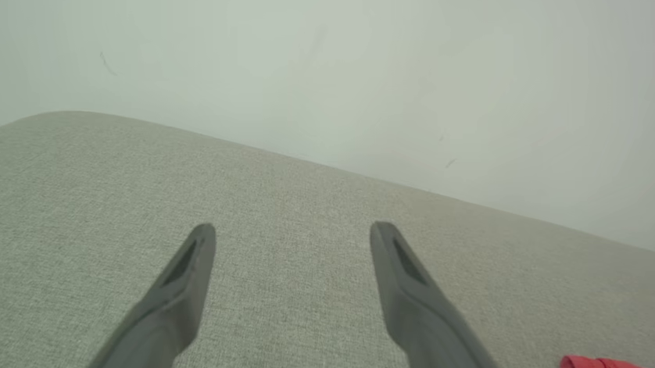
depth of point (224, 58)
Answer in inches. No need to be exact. 23 inches
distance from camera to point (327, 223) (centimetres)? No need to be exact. 34 centimetres
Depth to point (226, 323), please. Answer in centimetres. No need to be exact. 21 centimetres
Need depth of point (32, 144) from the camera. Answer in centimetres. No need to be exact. 34 centimetres
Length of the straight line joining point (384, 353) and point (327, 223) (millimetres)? 135 millimetres
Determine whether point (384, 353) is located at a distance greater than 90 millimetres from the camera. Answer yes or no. Yes
